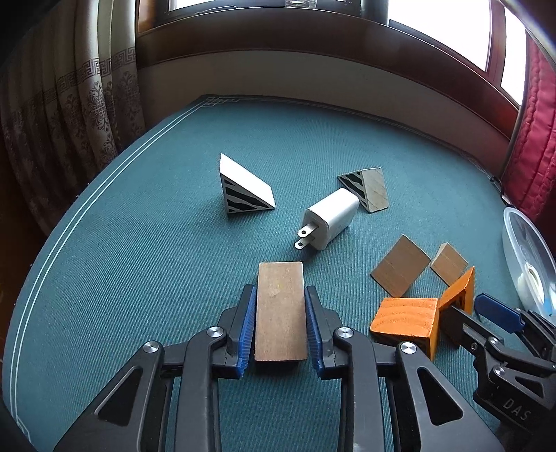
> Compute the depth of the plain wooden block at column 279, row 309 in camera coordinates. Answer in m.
0.108 m.
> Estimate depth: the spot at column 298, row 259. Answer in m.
0.151 m.
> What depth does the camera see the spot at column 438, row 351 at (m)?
0.105 m.
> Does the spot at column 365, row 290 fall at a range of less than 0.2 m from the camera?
Yes.
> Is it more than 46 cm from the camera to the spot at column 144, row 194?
No.
